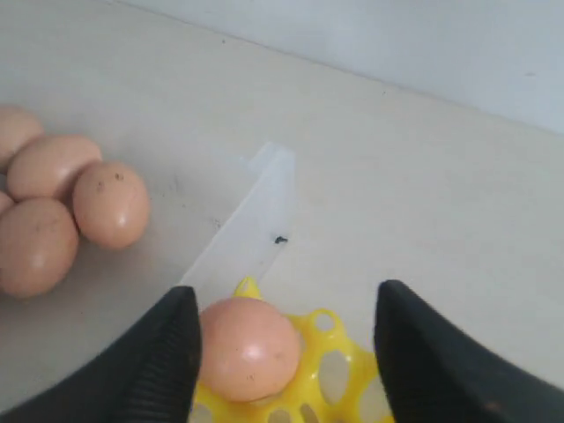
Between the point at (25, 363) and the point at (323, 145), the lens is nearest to the point at (25, 363).
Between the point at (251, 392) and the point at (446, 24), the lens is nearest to the point at (251, 392).
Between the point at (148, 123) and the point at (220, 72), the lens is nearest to the point at (148, 123).
